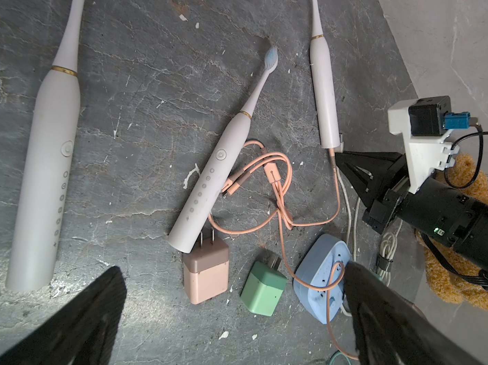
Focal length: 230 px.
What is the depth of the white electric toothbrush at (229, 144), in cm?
21.7
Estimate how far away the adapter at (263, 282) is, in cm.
28.0
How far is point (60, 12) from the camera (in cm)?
16.1
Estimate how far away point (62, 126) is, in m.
0.152
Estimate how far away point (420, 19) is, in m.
0.387
